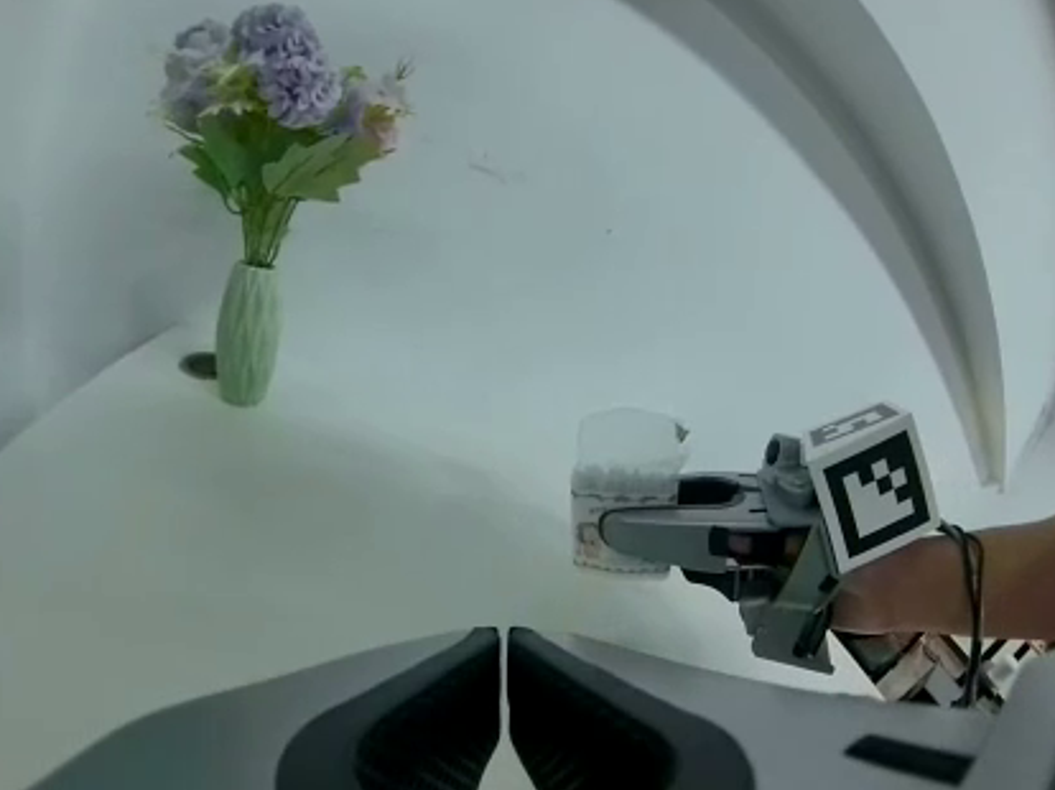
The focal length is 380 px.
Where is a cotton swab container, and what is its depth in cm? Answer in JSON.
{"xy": [630, 454], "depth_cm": 23.8}
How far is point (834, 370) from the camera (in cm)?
68.7
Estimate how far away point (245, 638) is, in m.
0.162
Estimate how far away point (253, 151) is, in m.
0.179
